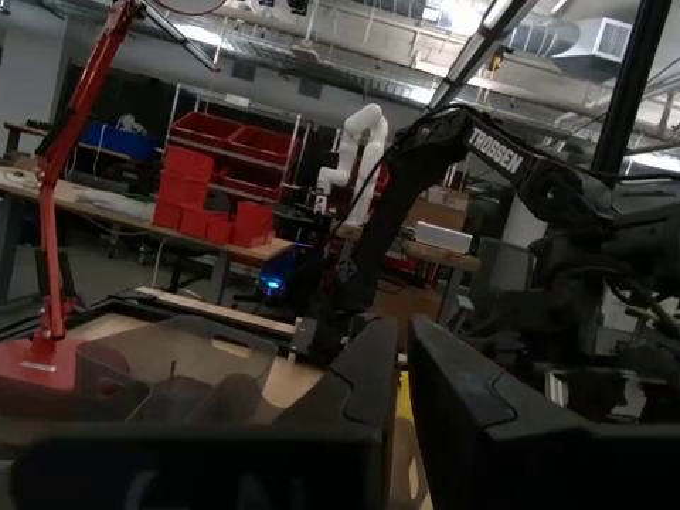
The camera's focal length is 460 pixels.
Input: Depth estimate for pixel (x=313, y=303), please. Use millimeters. No need to be exact. Tell me briefly.
Output: Depth: 786 mm.
Input: checking depth order, pixel (x=40, y=395) or pixel (x=641, y=242) nearer the camera? Tell me briefly.
Output: Pixel (x=641, y=242) is in front.
Input: Let me check the distance from pixel (x=641, y=242) to pixel (x=40, y=395). Use millimeters. No need to be exact. Tell me briefly.
Output: 583 mm
Input: I'm wondering how far pixel (x=193, y=186) is from pixel (x=269, y=241). Use millimeters. No need to be exact. Tell me briefly.
Output: That's roughly 585 mm.
Input: Pixel (x=269, y=241) or pixel (x=193, y=186): which one is nearer the camera? Tell me briefly.
Output: Pixel (x=193, y=186), I think.
Input: What's the camera depth reading for pixel (x=31, y=87) in millimeters? No need to be exact. Tell me briefly.
Output: Pixel (x=31, y=87) sits about 4822 mm away.
